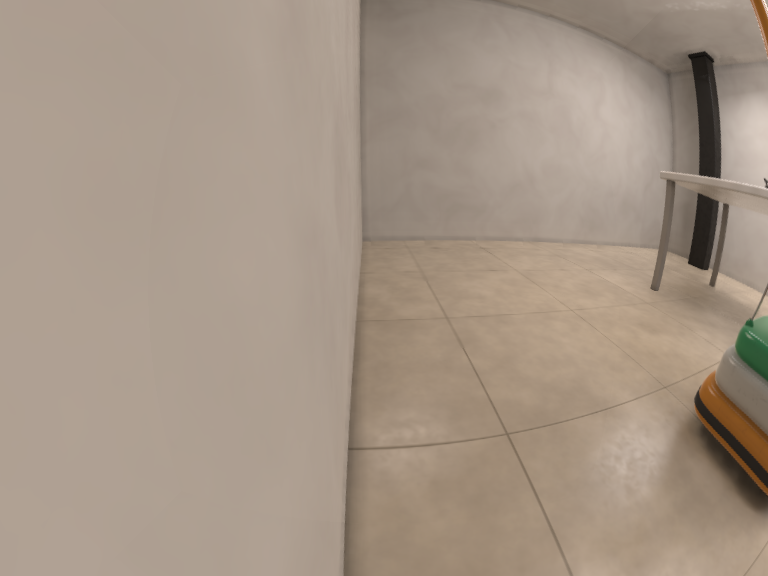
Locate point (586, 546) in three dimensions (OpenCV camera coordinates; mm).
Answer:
(339, 433, 284)

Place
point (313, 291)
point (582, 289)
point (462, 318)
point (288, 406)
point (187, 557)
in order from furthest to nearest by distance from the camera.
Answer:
point (582, 289), point (462, 318), point (313, 291), point (288, 406), point (187, 557)

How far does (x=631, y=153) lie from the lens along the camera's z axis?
2.281 m

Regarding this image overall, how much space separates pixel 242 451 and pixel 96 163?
120mm

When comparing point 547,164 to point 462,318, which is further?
point 547,164

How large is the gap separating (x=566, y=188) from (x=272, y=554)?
3.147 meters

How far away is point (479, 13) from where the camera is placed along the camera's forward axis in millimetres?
1808

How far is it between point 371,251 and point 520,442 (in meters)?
1.777

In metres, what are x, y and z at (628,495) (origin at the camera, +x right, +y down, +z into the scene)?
(0.481, 0.408, 0.347)

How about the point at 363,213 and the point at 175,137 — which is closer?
the point at 175,137

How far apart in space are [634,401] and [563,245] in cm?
228.3

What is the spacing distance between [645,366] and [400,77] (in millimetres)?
2512

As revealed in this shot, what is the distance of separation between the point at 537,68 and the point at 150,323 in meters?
3.189

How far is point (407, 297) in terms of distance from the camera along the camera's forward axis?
134.0cm

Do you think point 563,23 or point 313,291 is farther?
point 563,23

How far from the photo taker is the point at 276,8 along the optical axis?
126mm

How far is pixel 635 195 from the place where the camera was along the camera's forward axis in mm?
2450

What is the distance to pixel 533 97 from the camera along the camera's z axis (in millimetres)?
2113

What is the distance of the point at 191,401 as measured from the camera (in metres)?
0.078

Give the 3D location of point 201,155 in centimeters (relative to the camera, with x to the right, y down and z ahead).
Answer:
(-6.4, -4.7, 8.5)

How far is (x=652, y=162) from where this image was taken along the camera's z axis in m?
2.307

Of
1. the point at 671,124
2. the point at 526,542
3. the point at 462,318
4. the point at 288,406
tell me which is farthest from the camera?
the point at 671,124

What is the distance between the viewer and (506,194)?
2434 millimetres
